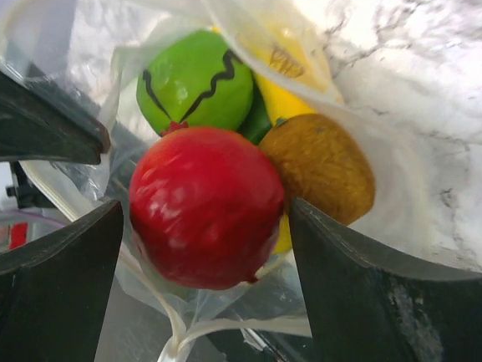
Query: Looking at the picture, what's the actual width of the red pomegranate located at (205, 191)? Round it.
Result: I'd put it at 6 cm.
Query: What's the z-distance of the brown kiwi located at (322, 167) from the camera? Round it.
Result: Estimated at 16 cm.
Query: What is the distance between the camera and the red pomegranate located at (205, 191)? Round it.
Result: It's about 12 cm away.
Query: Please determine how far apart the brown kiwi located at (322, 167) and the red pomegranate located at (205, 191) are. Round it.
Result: Estimated: 6 cm.
